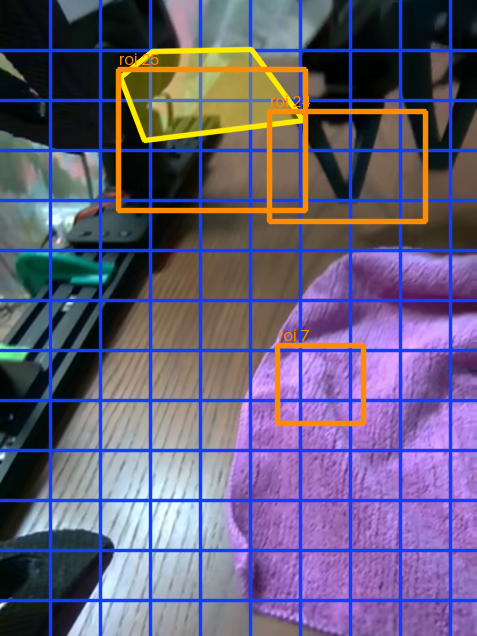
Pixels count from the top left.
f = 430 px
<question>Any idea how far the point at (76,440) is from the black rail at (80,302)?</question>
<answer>10.9 cm</answer>
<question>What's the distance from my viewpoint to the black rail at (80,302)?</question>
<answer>31.6 cm</answer>
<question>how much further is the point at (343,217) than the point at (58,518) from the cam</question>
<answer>17.5 cm</answer>
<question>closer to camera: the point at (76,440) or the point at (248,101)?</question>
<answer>The point at (76,440)</answer>
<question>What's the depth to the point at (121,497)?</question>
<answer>21.9 cm</answer>
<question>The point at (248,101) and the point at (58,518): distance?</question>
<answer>62.3 cm</answer>
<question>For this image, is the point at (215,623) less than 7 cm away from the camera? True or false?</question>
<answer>False</answer>
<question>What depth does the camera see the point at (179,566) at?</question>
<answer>19.2 cm</answer>
